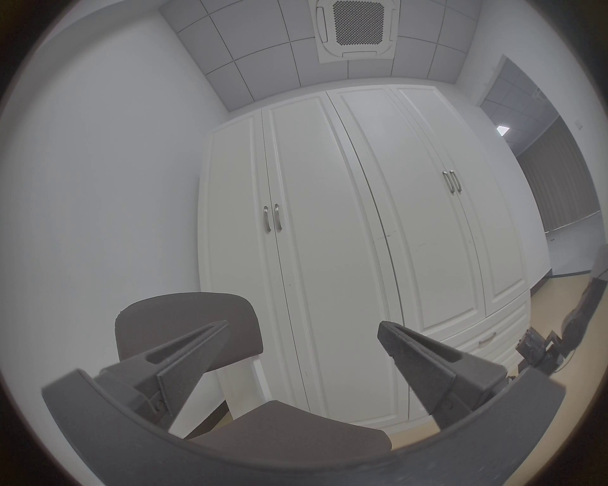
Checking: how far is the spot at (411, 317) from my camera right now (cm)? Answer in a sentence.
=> The camera is separated from the spot at (411, 317) by 49.1 cm.
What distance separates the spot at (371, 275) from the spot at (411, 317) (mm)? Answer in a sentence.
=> The spot at (411, 317) lies at a distance from the spot at (371, 275) of about 216 mm.
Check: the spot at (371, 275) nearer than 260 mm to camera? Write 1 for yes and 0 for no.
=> 0
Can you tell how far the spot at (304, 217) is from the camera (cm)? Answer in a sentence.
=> The estimated depth of the spot at (304, 217) from the camera is 62.5 cm.
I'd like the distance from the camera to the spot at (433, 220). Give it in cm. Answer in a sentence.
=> Looking through the camera, the spot at (433, 220) is about 53.5 cm away.
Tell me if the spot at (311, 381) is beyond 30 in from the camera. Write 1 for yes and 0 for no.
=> 0
